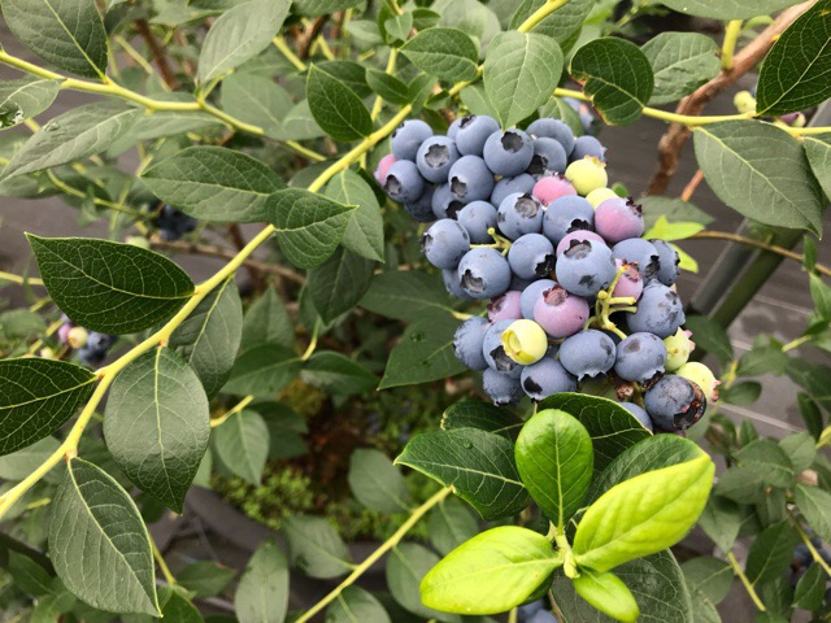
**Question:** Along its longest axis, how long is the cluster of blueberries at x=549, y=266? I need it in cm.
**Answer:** 11.4 centimetres.

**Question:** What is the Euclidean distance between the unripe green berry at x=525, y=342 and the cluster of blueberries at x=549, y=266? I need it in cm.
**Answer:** 3.0 centimetres.

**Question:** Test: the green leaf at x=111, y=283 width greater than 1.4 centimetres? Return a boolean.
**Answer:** True

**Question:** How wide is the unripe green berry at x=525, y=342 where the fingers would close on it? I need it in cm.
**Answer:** 1.1 centimetres.

